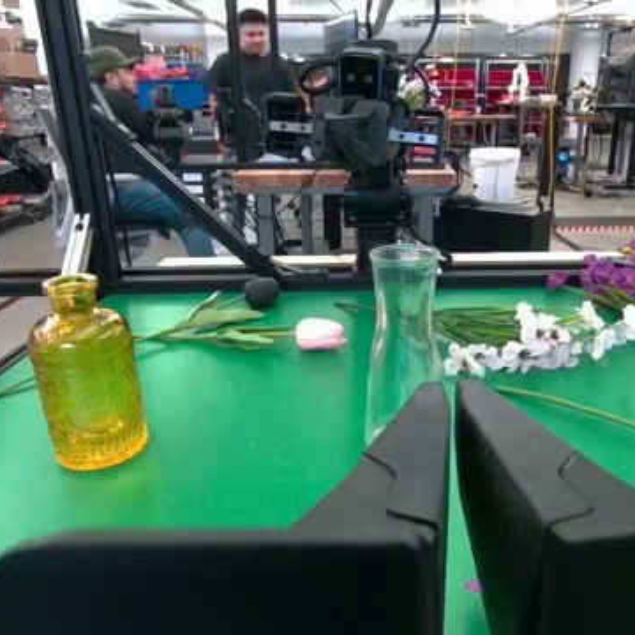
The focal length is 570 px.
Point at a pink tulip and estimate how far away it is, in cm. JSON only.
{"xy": [318, 332], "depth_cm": 58.2}
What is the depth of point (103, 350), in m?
0.38
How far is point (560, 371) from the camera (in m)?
0.53
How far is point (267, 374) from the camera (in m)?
0.53
